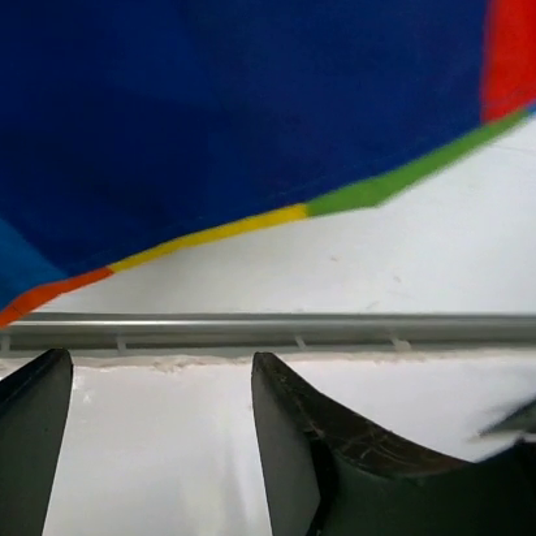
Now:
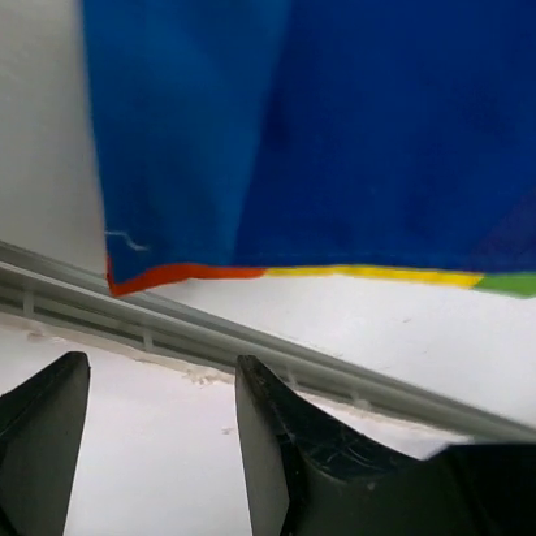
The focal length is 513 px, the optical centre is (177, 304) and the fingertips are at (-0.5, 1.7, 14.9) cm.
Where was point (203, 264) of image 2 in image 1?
[57, 281]
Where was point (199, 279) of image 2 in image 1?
[68, 292]
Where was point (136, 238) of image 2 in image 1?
out of view
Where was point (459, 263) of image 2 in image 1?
[268, 204]
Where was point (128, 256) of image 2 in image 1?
out of view
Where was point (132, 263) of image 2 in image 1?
out of view
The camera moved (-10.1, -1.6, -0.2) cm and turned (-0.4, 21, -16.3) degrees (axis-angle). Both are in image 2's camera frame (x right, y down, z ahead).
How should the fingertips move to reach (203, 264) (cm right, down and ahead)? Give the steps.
In image 1: (57, 281)
Lens distortion: small
Without the rotation = (57, 281) rotated by (0.4, -21, 16.3) degrees = (-153, 205)
Disparity in x = -153 − 203 = -356 px
Pixels from centre = -153 − 177 = -330 px
Depth = (focal length × move right − pixels from centre × move ahead) / disparity = (513 × (-10.1) − (-330) × (-0.2)) / (-356) = (-5181.3 − 66) / (-356) = -5247.3 / (-356) = 14.7 cm
Right of the camera = (x − centre x) × depth / focal length = (203 − 177) × 14.7 / 513 = 0.7 cm
Down from the camera = (y − centre y) × depth / focal length = (264 − 304) × 14.7 / 513 = -1.1 cm
Offset = (right, down, depth) − fingertips = (0.7, -1.1, 14.7) − (-0.5, 1.7, 14.9) = (1.2, -2.8, -0.2) cm
Is that point where the fingertips would close? no
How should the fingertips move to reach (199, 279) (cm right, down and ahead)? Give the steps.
In image 1: (68, 292)
Lens distortion: small
Without the rotation = (68, 292) rotated by (0.4, -21, 16.3) degrees = (-143, 221)
Disparity in x = -143 − 199 = -342 px
Pixels from centre = -143 − 177 = -320 px
Depth = (focal length × move right − pixels from centre × move ahead) / disparity = (513 × (-10.1) − (-320) × (-0.2)) / (-342) = (-5181.3 − 64) / (-342) = -5245.3 / (-342) = 15.3 cm
Right of the camera = (x − centre x) × depth / focal length = (199 − 177) × 15.3 / 513 = 0.7 cm
Down from the camera = (y − centre y) × depth / focal length = (279 − 304) × 15.3 / 513 = -0.7 cm
Offset = (right, down, depth) − fingertips = (0.7, -0.7, 15.3) − (-0.5, 1.7, 14.9) = (1.2, -2.4, 0.4) cm
Is that point where the fingertips would close? no
